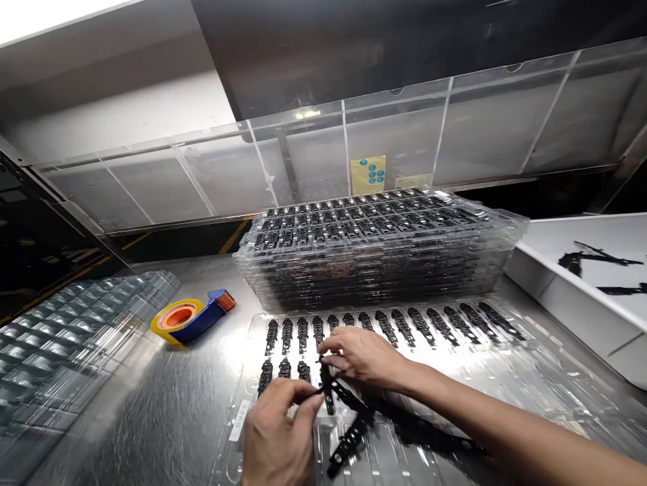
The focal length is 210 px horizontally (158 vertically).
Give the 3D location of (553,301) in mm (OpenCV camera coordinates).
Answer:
(373, 128, 409)

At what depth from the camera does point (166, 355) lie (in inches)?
15.07

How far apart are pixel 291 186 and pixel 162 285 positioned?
20.31 inches

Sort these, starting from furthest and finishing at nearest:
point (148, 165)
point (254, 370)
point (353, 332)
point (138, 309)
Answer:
point (148, 165) → point (138, 309) → point (254, 370) → point (353, 332)

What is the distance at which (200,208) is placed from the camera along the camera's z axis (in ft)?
2.048

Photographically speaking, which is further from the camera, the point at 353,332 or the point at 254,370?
the point at 254,370

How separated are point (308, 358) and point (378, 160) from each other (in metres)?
0.607

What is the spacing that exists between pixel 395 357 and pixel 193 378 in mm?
343

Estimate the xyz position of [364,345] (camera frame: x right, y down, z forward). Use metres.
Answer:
(0.050, 0.177, 0.284)

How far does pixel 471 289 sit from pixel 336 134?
0.549 meters

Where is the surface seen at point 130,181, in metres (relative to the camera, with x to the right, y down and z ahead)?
(-0.569, -0.241, 0.551)

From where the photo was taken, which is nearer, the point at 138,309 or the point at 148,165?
the point at 138,309

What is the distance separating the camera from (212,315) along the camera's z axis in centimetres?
43.6

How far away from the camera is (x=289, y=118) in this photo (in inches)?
19.09

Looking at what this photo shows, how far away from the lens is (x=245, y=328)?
16.67 inches

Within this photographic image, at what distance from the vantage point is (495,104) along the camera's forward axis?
52.3 cm

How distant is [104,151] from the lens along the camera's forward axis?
0.487 m

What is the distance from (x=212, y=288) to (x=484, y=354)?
59.5cm

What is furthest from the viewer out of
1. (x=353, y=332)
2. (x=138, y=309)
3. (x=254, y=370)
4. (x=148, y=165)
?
(x=148, y=165)

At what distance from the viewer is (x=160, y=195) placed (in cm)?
58.8

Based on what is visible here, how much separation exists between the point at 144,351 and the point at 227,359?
250mm

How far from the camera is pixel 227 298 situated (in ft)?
1.530

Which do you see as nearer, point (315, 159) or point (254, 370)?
point (254, 370)
